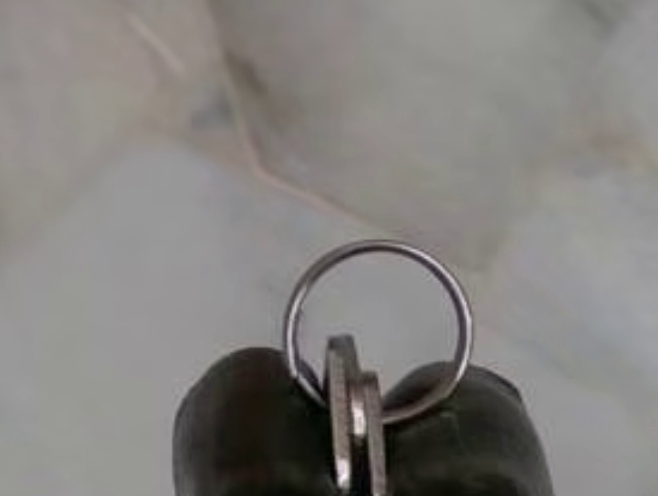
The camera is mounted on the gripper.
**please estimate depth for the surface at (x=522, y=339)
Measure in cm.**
Approximately 65.9 centimetres

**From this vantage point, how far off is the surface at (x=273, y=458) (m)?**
Approximately 0.079 metres

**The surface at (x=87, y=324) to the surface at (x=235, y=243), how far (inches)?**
Approximately 4.7 inches

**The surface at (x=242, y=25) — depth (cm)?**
Approximately 71.3 centimetres

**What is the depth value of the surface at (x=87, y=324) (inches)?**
Approximately 26.5 inches

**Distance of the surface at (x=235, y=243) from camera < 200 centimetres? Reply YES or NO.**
YES

